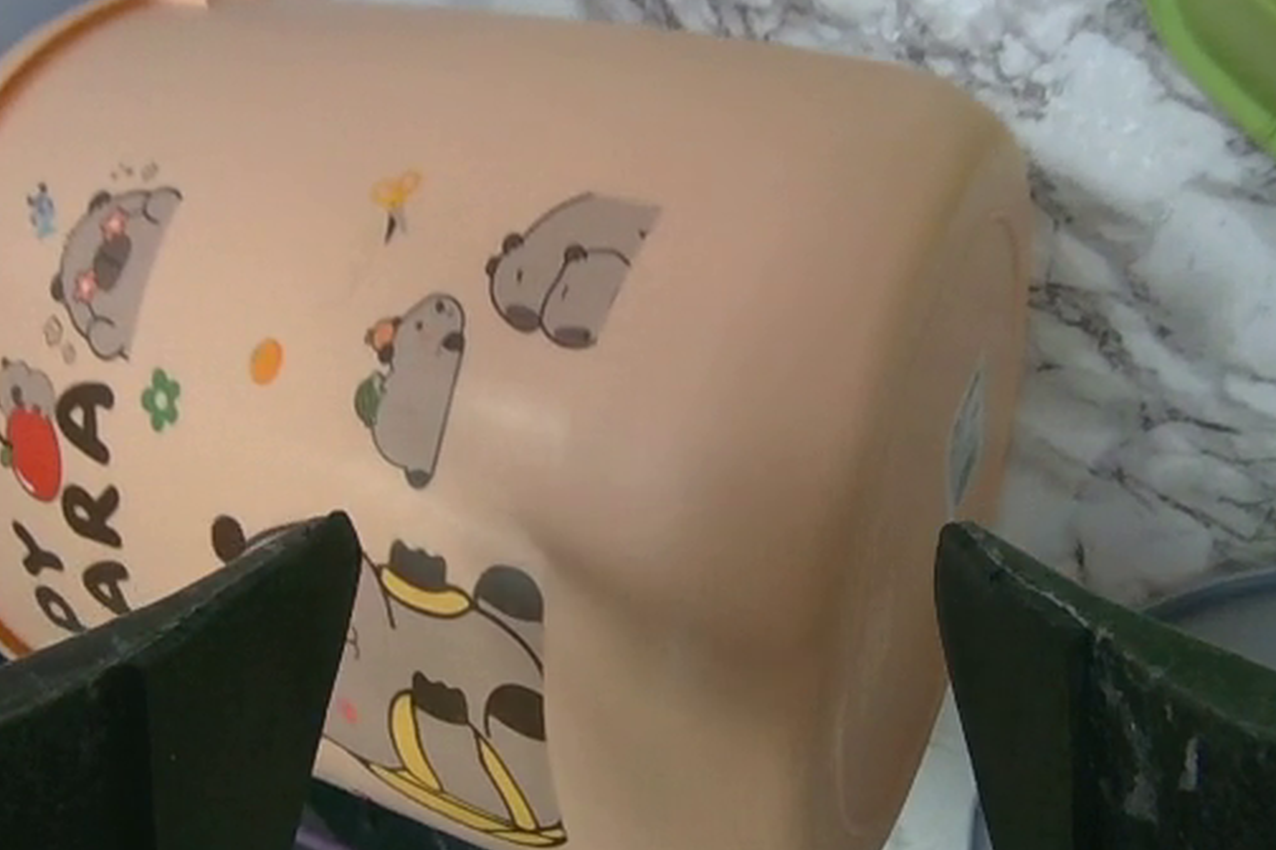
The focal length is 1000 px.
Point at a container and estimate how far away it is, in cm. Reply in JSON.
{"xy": [634, 322], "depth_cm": 17.0}
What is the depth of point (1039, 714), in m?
0.104
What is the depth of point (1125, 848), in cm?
8.4
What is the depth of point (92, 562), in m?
0.226
